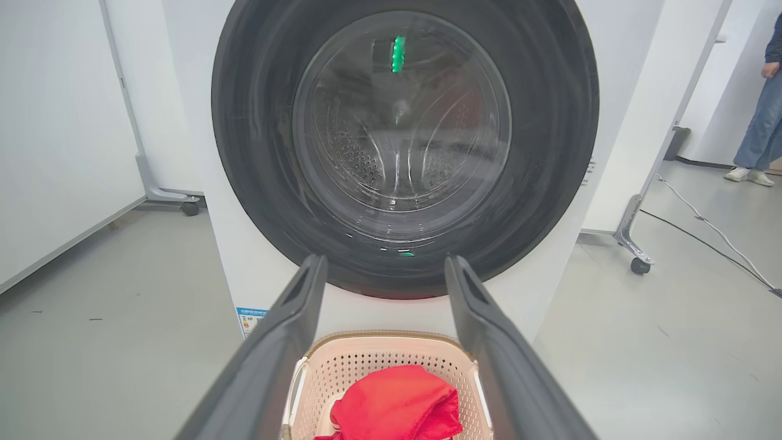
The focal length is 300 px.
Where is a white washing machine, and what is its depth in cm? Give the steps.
Pixel: (394, 117)
Edges: (200, 170), (600, 170)
Size in the image = 600 - 200 = 400 px
True size ≈ 55.1 cm
Depth = focal length * true size / size in the image = 300 * 55.1 / 400 = 41.3 cm
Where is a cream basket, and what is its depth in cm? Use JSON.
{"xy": [349, 355], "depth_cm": 50.8}
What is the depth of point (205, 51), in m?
0.342
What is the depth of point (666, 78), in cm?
80.3
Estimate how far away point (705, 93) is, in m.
2.224
